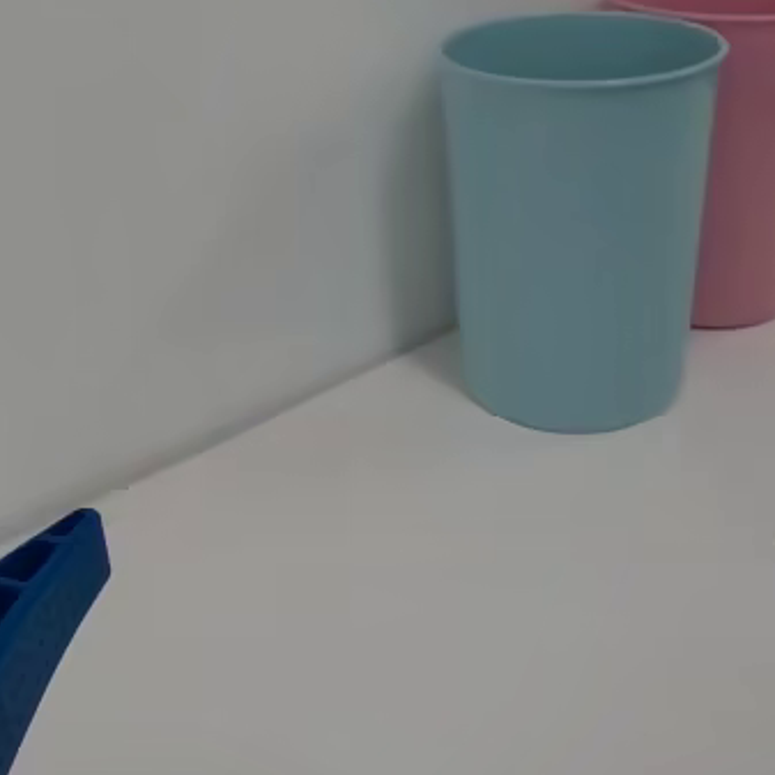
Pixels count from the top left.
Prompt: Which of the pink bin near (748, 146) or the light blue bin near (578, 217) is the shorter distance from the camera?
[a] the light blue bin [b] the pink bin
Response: a

